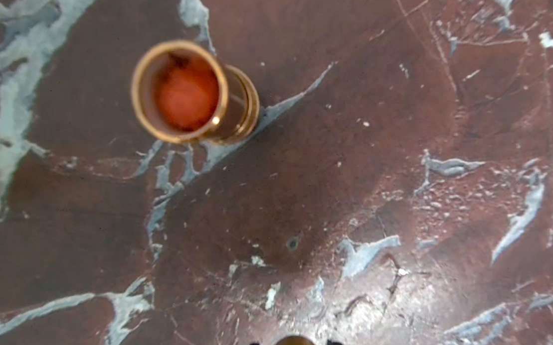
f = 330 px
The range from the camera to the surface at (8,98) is 0.13 m.
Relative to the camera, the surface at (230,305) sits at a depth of 0.13 m.
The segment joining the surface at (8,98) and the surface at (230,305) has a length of 0.11 m.
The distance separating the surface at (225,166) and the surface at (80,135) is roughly 0.05 m.
